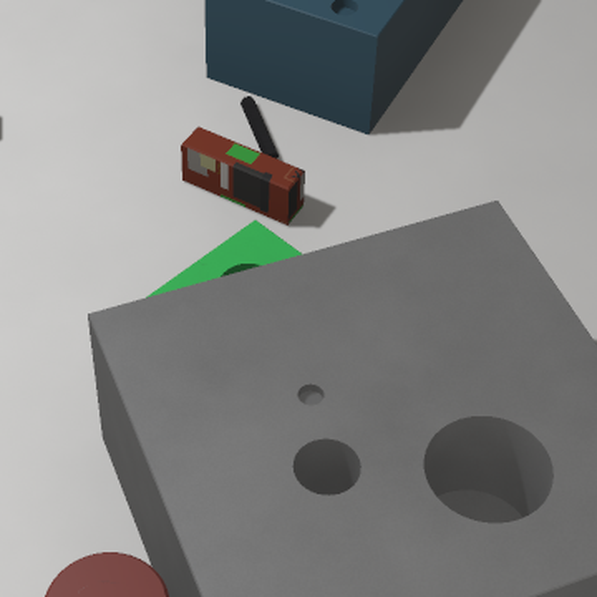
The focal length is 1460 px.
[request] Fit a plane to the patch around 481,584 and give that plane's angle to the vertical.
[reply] 90°
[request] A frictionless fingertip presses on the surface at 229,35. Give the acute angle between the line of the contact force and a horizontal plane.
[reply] 0°
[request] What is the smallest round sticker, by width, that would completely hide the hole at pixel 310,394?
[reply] 8 mm
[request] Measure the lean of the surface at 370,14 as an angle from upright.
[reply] 90°
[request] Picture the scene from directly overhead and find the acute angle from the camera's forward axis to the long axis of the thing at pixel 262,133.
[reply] 20°
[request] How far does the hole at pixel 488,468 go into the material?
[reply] 42 mm
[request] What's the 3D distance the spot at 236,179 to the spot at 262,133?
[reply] 41 mm
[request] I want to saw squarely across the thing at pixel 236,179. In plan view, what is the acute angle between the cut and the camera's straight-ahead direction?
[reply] 30°
